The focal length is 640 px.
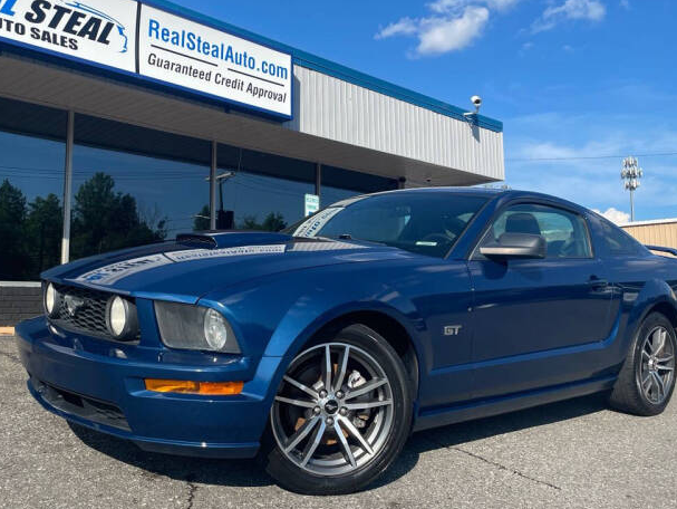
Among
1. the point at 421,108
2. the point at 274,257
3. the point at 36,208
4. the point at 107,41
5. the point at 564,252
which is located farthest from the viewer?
the point at 421,108

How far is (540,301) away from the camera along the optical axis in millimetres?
3461

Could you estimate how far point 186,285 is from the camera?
8.03 feet

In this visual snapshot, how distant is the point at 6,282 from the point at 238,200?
4269 millimetres

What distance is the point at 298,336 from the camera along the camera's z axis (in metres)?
2.45

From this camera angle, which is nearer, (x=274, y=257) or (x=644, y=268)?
(x=274, y=257)

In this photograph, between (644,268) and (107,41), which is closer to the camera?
(644,268)

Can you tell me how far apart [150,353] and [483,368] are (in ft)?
5.29

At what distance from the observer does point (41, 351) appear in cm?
264

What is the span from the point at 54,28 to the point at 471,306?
6.12 meters

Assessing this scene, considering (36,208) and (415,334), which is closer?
(415,334)

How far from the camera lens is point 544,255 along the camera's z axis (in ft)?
11.0

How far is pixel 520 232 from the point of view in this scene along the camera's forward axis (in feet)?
11.7

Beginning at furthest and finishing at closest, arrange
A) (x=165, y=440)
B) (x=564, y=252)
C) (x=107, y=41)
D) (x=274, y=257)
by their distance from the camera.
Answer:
1. (x=107, y=41)
2. (x=564, y=252)
3. (x=274, y=257)
4. (x=165, y=440)

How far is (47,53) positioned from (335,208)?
4.66 metres

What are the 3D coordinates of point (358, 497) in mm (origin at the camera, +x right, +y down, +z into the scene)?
(78, 975, 2619)

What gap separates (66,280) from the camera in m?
2.81

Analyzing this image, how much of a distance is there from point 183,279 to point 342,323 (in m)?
0.68

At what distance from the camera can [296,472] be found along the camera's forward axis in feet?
8.23

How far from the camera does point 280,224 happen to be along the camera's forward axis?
12063 mm

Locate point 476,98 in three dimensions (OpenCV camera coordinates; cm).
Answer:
(293, -331, 1352)

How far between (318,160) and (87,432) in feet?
32.2

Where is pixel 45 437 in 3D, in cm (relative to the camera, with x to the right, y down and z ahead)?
(-144, 89, 309)
